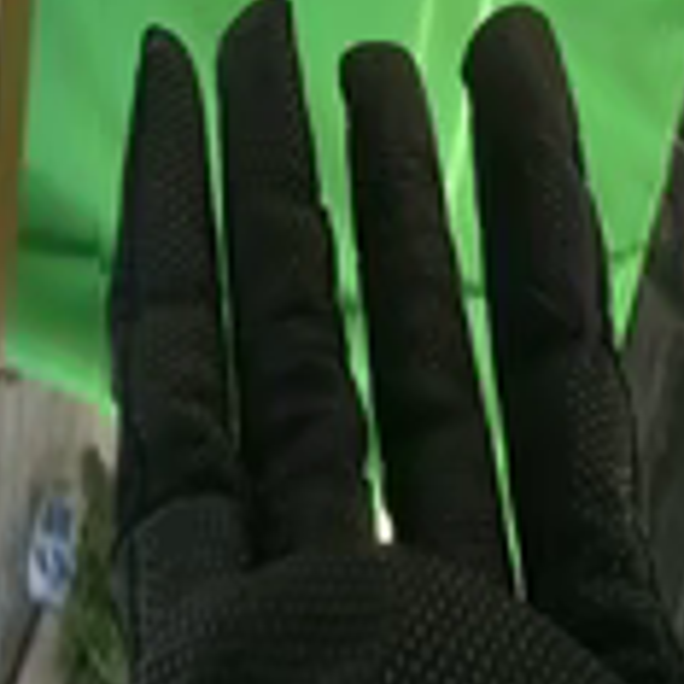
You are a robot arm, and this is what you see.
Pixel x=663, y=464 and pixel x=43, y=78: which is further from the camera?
Pixel x=663, y=464
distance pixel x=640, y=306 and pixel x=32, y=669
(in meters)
2.97m
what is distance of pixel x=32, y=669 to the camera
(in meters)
3.40m
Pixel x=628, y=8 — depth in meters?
1.28m
